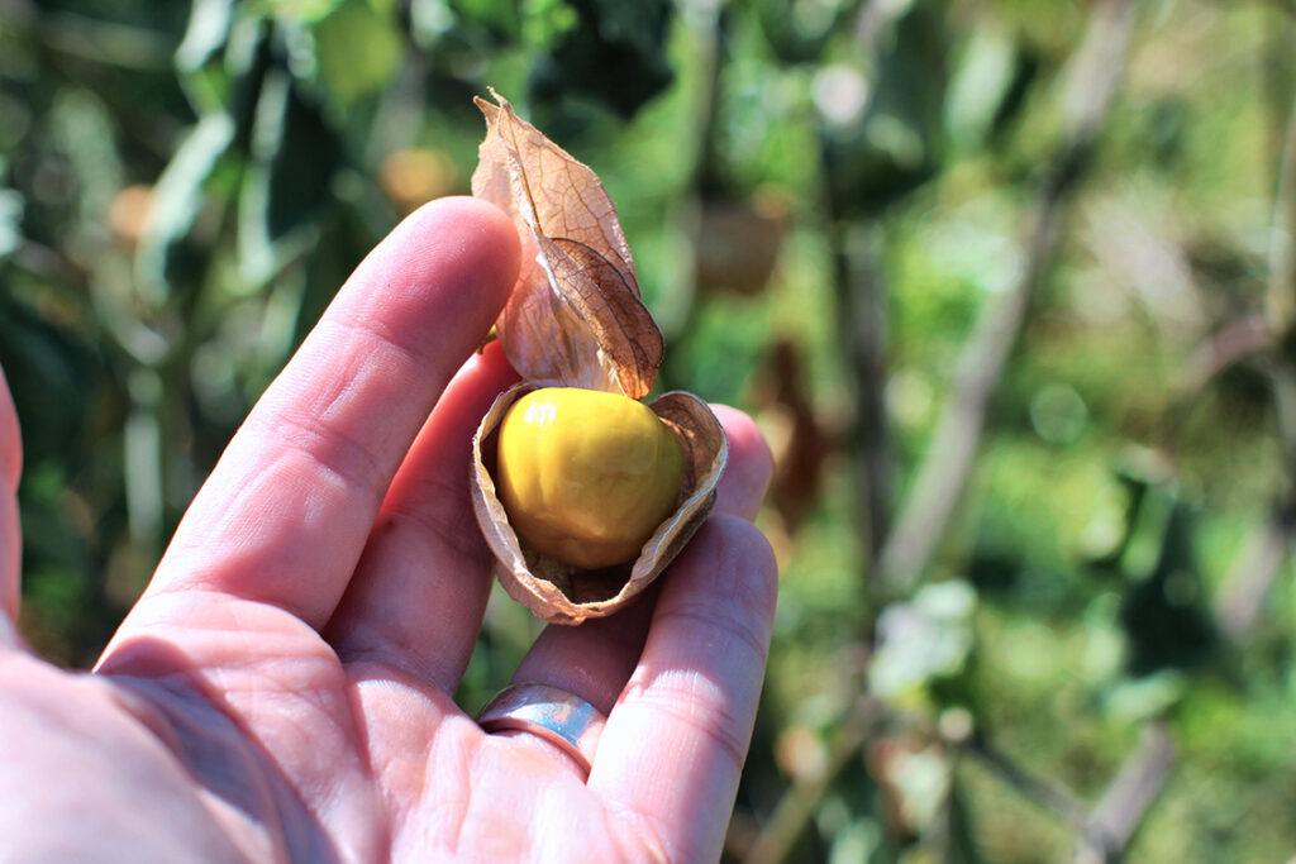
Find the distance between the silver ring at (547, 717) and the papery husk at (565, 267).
53 mm.
